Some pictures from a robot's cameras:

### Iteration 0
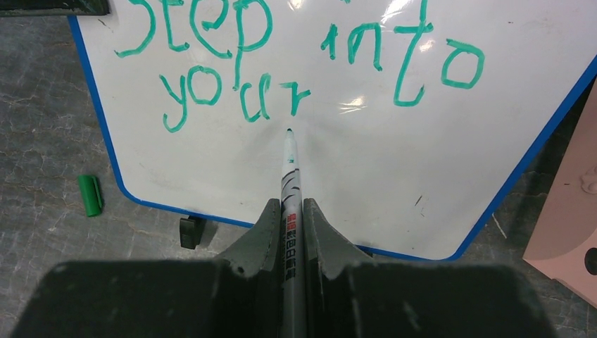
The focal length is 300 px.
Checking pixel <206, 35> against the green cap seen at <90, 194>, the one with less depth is pixel <206, 35>.
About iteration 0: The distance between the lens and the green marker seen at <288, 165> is 6.0 inches.

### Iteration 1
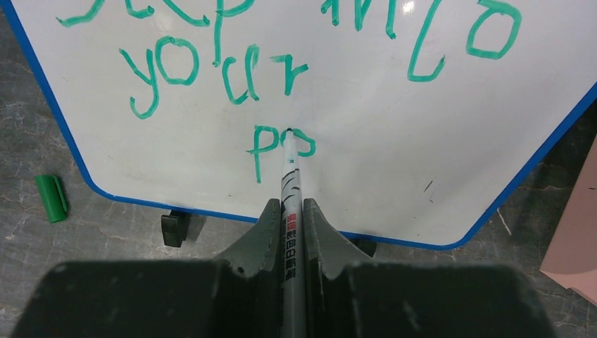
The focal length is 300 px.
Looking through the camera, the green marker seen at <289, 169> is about 6.2 inches away.

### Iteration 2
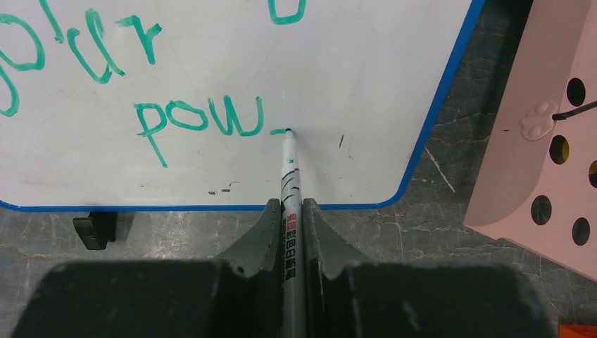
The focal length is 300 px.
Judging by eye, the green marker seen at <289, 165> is 6.1 inches from the camera.

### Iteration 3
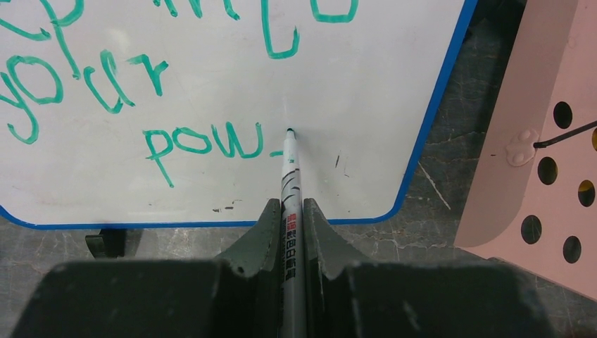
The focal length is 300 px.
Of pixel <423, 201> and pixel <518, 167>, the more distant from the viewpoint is pixel <423, 201>.
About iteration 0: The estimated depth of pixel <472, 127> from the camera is 7.1 inches.
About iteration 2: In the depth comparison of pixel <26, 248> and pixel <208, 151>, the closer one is pixel <208, 151>.

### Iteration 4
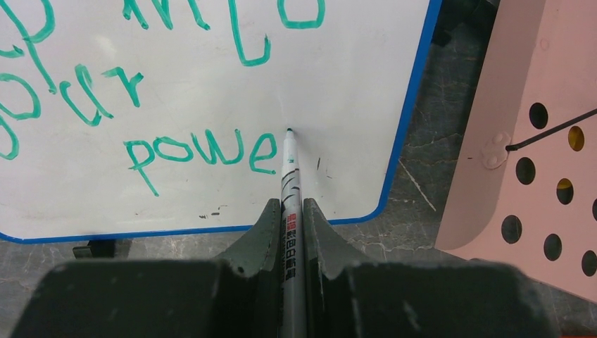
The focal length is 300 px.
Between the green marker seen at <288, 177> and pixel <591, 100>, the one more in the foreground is the green marker seen at <288, 177>.
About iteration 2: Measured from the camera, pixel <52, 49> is 5.6 inches away.
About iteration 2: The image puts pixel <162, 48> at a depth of 5.7 inches.

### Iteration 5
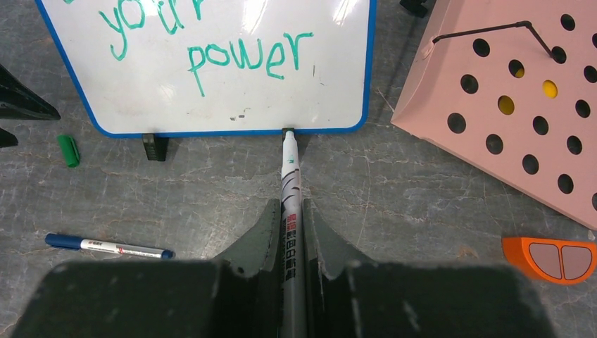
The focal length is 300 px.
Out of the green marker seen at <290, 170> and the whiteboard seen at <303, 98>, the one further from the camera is the whiteboard.
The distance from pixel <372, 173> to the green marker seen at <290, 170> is 7.8 inches.
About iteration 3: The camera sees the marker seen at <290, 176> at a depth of 6.0 inches.
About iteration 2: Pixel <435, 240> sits 10.0 inches from the camera.
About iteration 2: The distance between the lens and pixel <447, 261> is 10.0 inches.
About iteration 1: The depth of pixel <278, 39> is 6.1 inches.
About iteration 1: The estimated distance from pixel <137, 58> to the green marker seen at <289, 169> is 4.1 inches.
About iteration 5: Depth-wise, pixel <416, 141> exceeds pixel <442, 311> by 12.2 inches.
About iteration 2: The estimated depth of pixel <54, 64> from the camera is 5.8 inches.
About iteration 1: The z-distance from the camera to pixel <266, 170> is 8.4 inches.
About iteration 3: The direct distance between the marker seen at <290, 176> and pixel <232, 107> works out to 2.1 inches.
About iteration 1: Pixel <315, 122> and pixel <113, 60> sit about 4.7 inches from each other.
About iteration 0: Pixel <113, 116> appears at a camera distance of 8.6 inches.
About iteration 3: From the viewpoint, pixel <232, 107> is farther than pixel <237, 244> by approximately 3.3 inches.
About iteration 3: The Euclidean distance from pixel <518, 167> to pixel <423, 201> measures 4.3 inches.
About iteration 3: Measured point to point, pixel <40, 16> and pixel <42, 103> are 2.0 inches apart.
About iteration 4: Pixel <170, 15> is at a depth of 5.3 inches.
